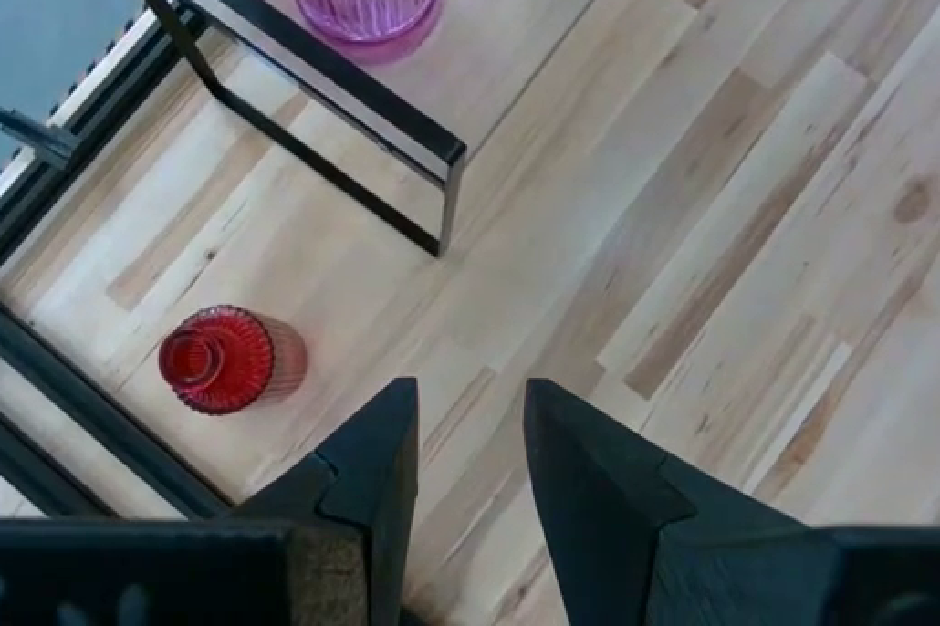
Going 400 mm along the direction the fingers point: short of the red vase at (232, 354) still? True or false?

False.

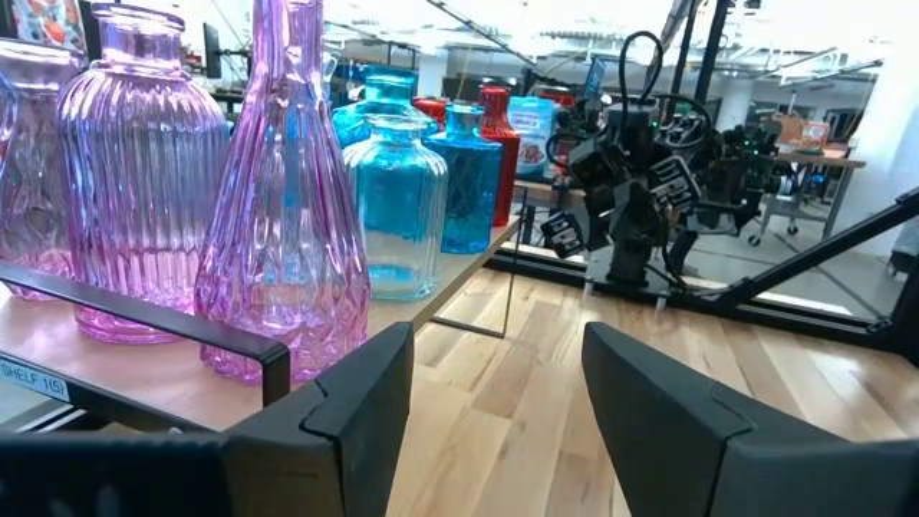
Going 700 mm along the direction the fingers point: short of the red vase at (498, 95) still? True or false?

False.

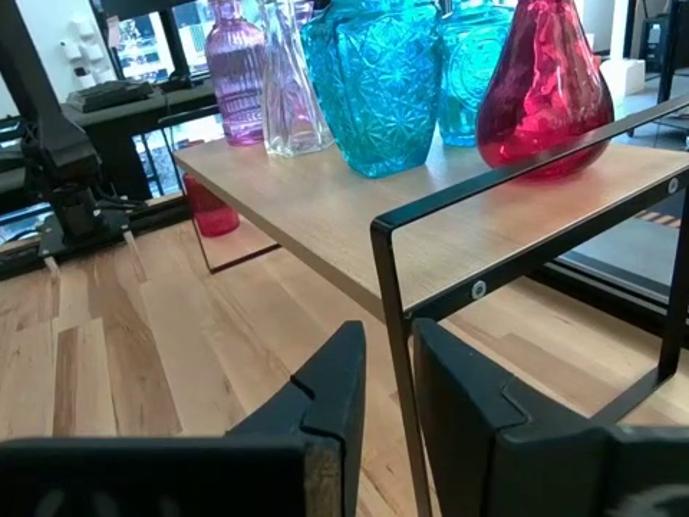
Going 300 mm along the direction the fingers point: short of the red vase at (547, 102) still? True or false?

False.

